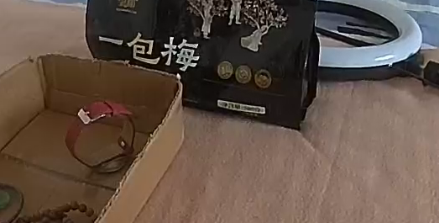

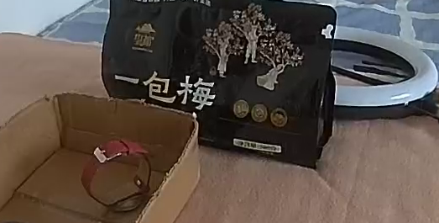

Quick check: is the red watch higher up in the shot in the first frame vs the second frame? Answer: Yes
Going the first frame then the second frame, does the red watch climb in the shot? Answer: No
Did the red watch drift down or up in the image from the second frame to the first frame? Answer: Up
